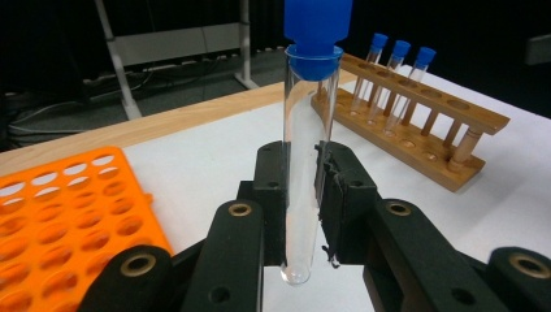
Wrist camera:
From the lens, the orange tube rack at pixel <59, 215> is about 207 millimetres away.
Measured in 3D, the distance from the orange tube rack at pixel <59, 215> to the spot at <17, 134> is 1648 millimetres.
The spot at <542, 135> lies at roughly 415 millimetres from the camera.
When the spot at <250, 235> and the spot at <17, 134> are compared by camera distance, the farther is the spot at <17, 134>.
